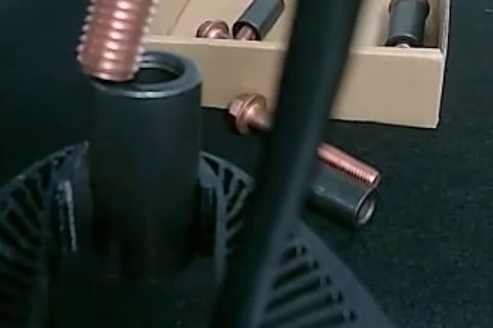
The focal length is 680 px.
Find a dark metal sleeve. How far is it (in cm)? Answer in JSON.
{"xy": [146, 127], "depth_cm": 10.6}
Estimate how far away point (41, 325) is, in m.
0.09
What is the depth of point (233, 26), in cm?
35.3
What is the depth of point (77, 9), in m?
0.42
